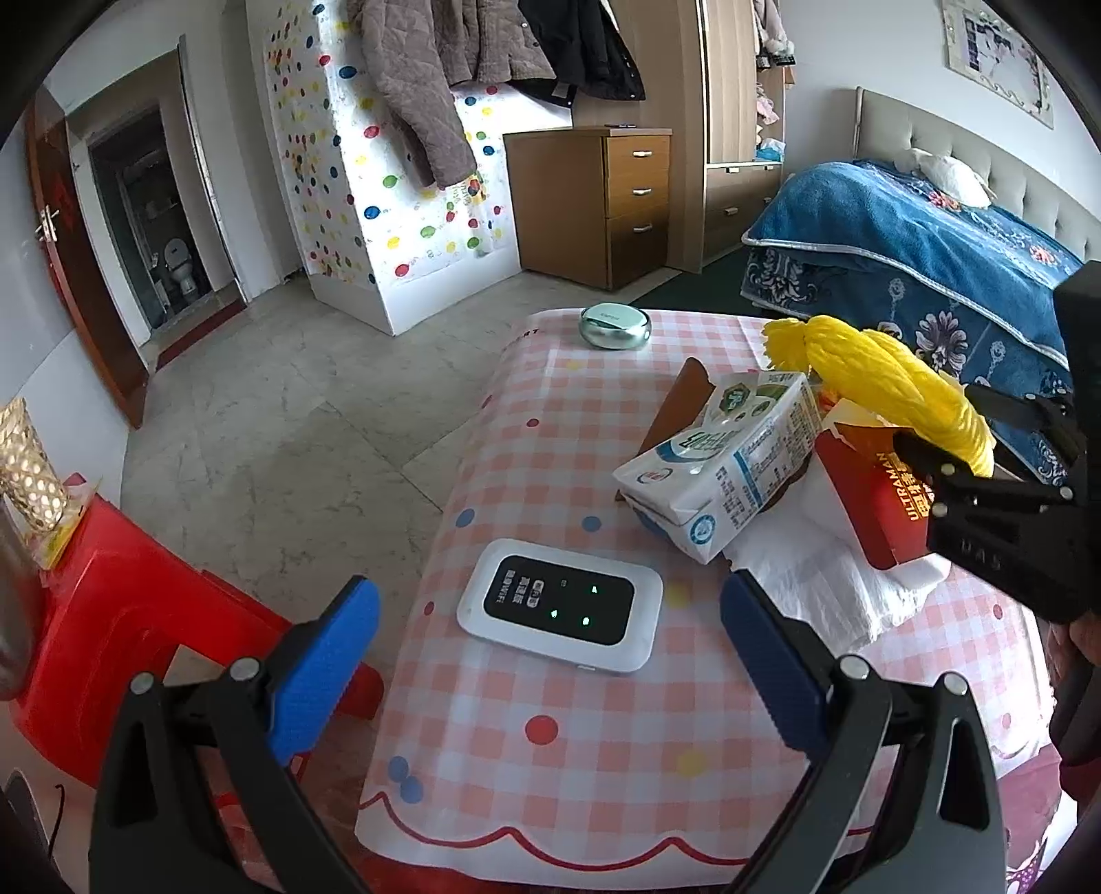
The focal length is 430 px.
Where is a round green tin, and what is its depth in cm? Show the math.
Pixel: (614, 325)
Edges: (578, 326), (651, 326)
Span in pixels = 651 - 578 = 73 px
Actual span ≈ 6.7 cm
Distance from the camera = focal length × actual span / span in pixels = 430 × 6.7 / 73 = 39.5 cm
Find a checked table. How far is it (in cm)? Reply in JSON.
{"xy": [585, 757], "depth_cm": 15.6}
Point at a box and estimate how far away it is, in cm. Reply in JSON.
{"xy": [874, 496], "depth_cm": 14.9}
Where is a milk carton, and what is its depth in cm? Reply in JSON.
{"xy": [723, 461], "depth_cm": 17.6}
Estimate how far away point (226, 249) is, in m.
1.81
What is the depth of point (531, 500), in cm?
26.2
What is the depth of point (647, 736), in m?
0.16
